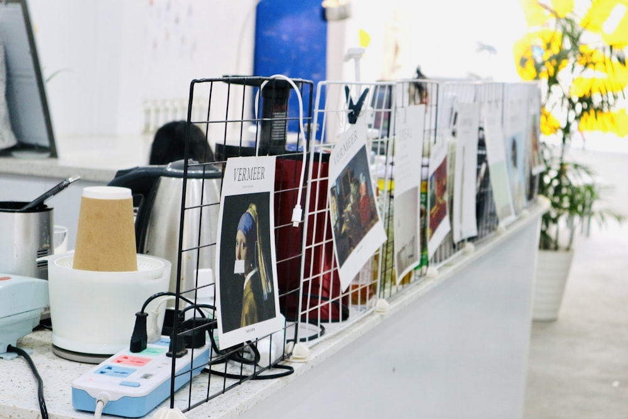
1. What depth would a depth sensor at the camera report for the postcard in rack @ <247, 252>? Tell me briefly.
The depth is 1.23 m.
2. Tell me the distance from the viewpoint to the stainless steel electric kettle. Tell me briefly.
Depth: 1.50 m.
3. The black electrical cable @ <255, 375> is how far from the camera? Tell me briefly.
That's 1.30 m.
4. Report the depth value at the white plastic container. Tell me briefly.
Maybe 1.32 m.
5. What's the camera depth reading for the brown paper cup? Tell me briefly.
I'd say 1.34 m.
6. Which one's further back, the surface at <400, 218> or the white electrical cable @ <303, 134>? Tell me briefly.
The surface at <400, 218>, by depth.
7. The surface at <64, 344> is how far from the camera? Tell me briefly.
About 1.34 m.
